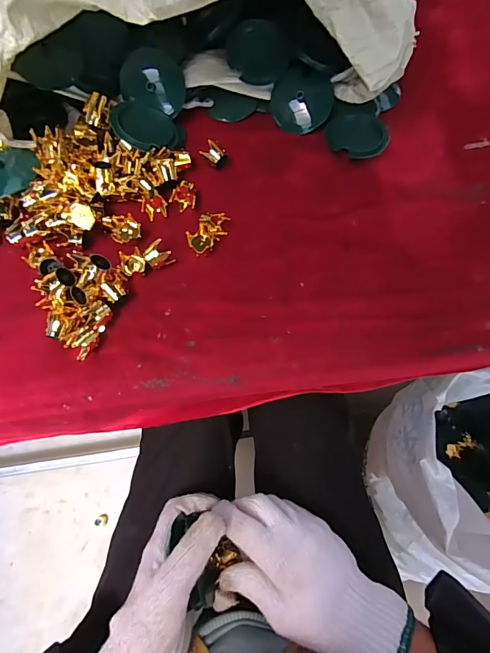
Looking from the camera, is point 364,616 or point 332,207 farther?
point 332,207

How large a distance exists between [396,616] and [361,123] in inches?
19.58

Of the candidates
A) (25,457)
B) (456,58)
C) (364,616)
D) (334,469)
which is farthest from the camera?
(25,457)

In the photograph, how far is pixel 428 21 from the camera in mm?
544

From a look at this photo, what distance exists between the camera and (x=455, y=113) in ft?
1.580

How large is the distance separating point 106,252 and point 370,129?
33.6 cm

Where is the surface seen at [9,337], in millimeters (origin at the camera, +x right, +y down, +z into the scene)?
(-234, 11, 369)

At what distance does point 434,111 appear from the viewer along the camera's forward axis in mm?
480

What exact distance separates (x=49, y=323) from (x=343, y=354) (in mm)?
283

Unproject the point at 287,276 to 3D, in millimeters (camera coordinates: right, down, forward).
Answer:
(44, -52, 390)

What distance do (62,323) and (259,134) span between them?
324mm

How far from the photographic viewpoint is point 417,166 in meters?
0.444

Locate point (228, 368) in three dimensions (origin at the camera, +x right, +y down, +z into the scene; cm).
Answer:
(-1.5, 3.9, 35.3)

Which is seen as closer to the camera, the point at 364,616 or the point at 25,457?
the point at 364,616

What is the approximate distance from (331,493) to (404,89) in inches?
19.97

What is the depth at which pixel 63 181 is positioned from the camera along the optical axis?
0.395 meters

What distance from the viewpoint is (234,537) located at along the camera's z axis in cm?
33.2

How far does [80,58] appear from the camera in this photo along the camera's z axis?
0.440 metres

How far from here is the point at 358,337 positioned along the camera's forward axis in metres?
0.360

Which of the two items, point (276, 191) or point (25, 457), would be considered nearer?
point (276, 191)

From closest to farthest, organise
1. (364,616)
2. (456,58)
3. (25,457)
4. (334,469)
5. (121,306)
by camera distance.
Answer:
(364,616), (121,306), (334,469), (456,58), (25,457)

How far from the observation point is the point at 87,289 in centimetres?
35.9

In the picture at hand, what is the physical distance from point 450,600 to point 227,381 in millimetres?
268
